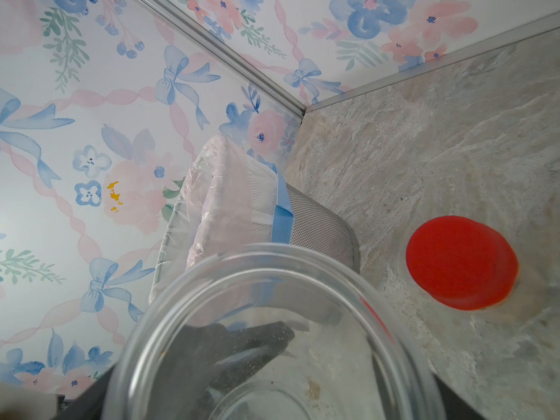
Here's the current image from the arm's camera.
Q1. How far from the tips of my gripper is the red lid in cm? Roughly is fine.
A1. 17

